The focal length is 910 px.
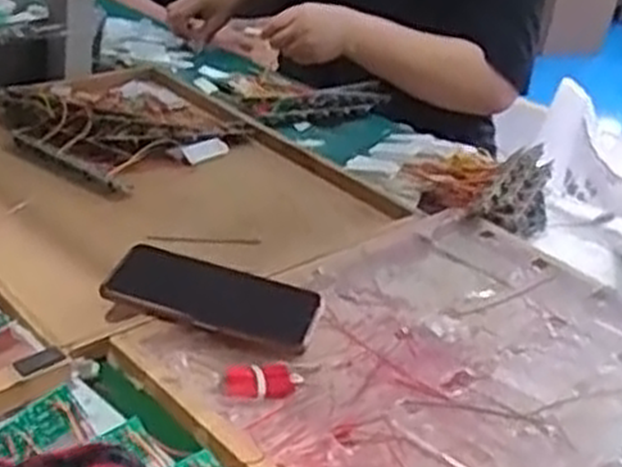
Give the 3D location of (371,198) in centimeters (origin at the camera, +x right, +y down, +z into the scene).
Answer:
(6.1, -3.6, 93.3)

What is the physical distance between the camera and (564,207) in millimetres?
1004

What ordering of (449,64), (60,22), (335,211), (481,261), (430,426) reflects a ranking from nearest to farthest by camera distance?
1. (430,426)
2. (481,261)
3. (335,211)
4. (60,22)
5. (449,64)

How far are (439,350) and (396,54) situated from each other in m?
0.53

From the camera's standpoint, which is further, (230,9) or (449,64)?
(230,9)

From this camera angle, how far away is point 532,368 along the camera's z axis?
2.295 ft

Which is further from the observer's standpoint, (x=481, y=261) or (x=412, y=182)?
(x=412, y=182)

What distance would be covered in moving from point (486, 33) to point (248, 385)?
697 millimetres

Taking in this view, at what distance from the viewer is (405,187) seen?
93.4 centimetres

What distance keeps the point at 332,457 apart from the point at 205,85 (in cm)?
66.5

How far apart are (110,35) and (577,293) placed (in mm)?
686

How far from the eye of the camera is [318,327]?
705 mm

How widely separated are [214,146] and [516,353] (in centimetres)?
41.2

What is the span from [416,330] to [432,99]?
52.5 cm

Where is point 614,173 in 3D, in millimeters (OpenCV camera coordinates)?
(512, -102, 1567)

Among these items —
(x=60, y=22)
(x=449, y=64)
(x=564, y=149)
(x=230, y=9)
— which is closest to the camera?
(x=60, y=22)

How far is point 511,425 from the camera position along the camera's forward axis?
636 mm

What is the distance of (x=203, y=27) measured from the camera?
51.34 inches

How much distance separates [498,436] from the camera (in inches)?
24.56

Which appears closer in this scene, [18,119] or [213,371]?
[213,371]

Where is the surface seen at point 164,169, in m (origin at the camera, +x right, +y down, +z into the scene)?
(-0.150, -0.065, 0.925)

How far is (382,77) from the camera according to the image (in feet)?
3.86

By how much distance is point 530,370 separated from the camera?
0.70 metres
